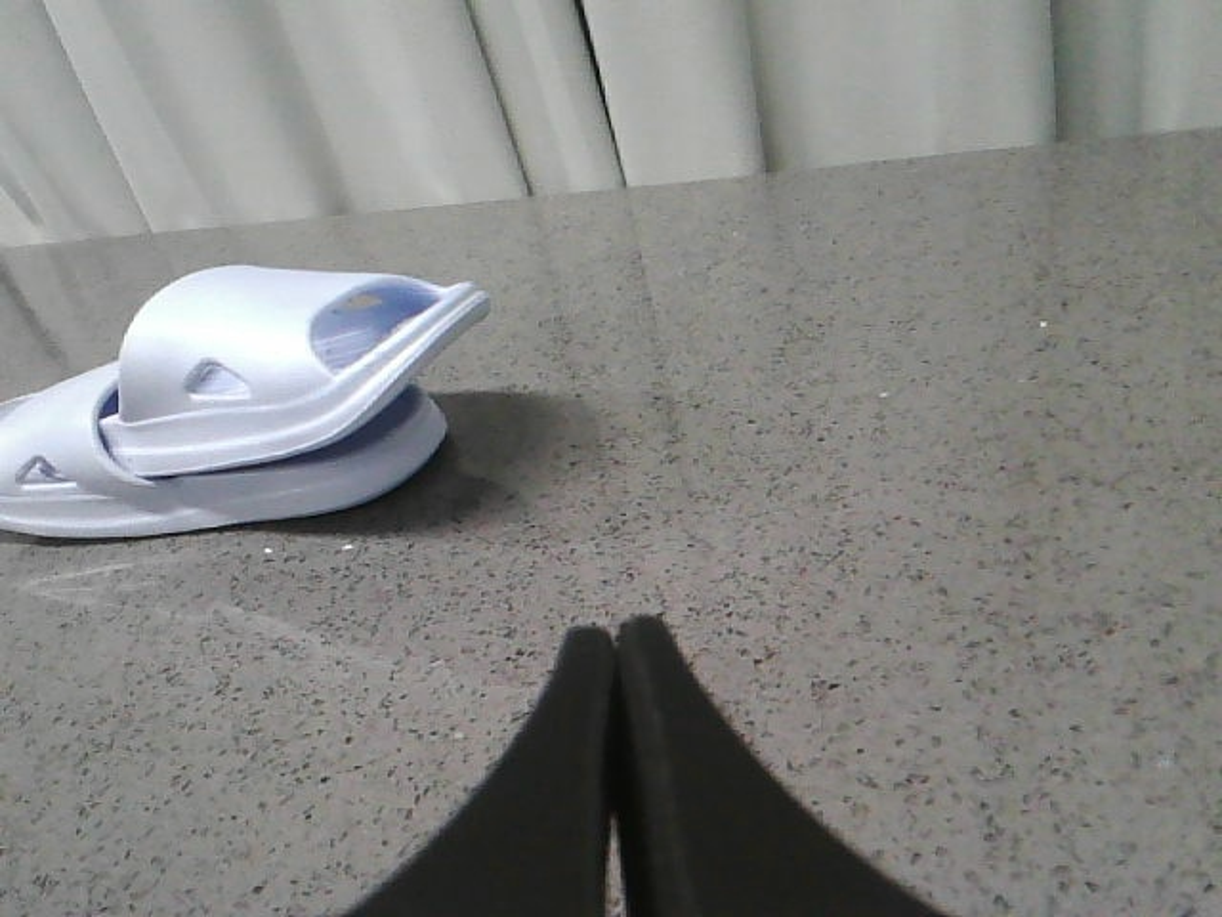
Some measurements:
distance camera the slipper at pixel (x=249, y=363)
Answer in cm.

around 32.2 cm

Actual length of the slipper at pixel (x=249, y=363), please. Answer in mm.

around 134 mm

